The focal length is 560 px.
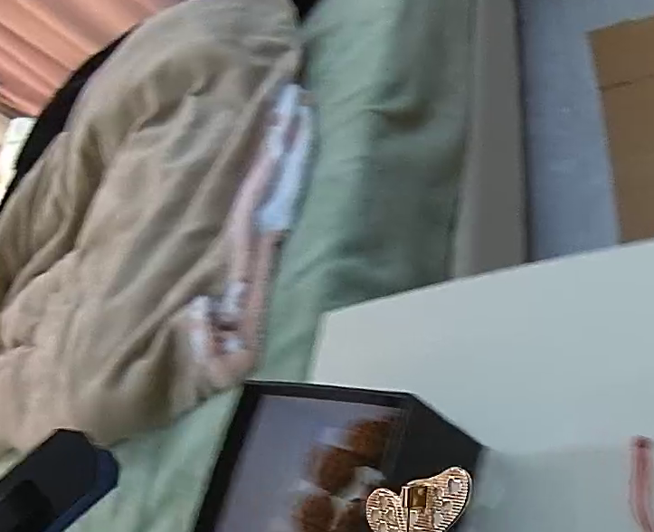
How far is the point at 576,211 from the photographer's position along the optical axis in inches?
32.71

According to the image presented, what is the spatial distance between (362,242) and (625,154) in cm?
63.1

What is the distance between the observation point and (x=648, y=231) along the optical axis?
0.720 m

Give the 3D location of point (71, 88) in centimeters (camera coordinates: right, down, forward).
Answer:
(-39.8, -29.7, 77.6)

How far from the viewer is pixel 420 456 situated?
0.615ft

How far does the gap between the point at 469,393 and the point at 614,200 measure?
688 millimetres

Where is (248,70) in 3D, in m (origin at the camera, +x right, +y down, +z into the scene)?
(-0.093, -0.224, 0.602)

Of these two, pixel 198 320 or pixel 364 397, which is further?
pixel 198 320

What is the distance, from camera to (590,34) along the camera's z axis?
1.080 meters

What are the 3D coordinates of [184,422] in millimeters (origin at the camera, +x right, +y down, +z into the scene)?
(-109, 111, 398)

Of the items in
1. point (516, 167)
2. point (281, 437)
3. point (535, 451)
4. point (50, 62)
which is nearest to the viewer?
point (535, 451)

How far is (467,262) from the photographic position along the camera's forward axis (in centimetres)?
55.8

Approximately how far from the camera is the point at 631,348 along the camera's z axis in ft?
0.657

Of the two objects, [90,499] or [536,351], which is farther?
[536,351]

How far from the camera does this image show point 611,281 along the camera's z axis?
224 millimetres

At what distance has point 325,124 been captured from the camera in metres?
0.535

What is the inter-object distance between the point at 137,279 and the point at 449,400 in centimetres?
30.8

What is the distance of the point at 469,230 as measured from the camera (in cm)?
58.2

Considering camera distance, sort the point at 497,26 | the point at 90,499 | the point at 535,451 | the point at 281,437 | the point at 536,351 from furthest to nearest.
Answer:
the point at 497,26, the point at 281,437, the point at 536,351, the point at 535,451, the point at 90,499

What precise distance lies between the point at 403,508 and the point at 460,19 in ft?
2.690

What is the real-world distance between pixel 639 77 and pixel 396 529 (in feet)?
3.483

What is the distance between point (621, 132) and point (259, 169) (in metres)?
0.680

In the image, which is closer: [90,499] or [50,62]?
[90,499]
